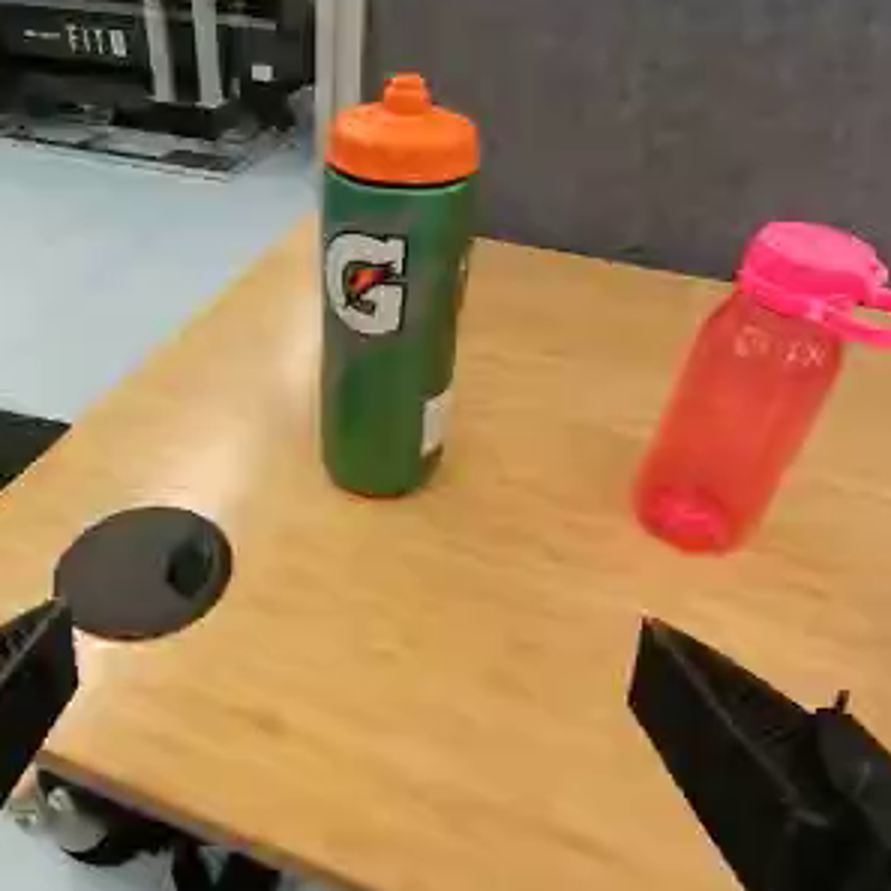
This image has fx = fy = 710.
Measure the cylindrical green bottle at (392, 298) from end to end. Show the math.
Actual size ≈ 22.0 cm
Edge pixels: (382, 494), (404, 75)
Apparent size = √((404 - 382)² + (494 - 75)²) = 420 px
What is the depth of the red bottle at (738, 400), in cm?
35.1
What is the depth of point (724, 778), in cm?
13.9
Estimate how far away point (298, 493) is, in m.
0.440
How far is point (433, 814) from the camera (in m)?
0.299
